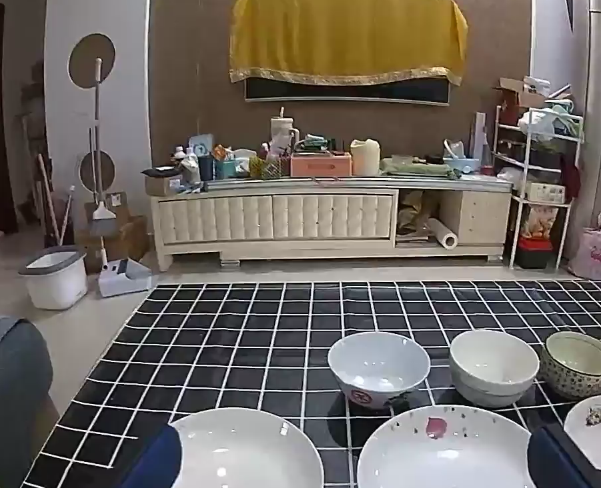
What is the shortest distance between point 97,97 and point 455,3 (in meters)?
1.75

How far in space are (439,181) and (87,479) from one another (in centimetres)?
177.2

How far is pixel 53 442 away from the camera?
36.4 cm

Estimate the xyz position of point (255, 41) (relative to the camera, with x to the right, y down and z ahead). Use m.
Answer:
(-0.242, -1.001, 1.836)

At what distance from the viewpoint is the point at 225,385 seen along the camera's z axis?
1.541 feet

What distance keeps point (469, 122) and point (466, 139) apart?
95 millimetres

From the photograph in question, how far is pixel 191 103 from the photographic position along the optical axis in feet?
6.65

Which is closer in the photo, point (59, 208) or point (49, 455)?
point (49, 455)

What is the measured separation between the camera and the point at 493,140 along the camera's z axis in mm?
2012

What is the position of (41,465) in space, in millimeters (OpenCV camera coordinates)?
(-293, 221, 330)

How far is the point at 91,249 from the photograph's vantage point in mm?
1749

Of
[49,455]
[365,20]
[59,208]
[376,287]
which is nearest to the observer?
[49,455]

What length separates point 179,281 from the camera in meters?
1.80

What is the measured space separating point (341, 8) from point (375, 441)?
1992 millimetres

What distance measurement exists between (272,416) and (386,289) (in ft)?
1.29

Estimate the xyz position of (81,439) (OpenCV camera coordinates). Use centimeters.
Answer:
(-25.4, 20.5, 37.3)

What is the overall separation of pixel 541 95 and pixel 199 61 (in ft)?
5.75

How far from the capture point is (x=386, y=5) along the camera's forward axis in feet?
5.82

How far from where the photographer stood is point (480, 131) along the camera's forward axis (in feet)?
6.54

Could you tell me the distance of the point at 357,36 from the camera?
72.08 inches

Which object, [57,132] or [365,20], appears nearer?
[365,20]

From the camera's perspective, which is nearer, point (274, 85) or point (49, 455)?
point (49, 455)

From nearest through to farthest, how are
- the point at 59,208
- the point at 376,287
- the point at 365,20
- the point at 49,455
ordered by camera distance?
the point at 49,455
the point at 376,287
the point at 365,20
the point at 59,208
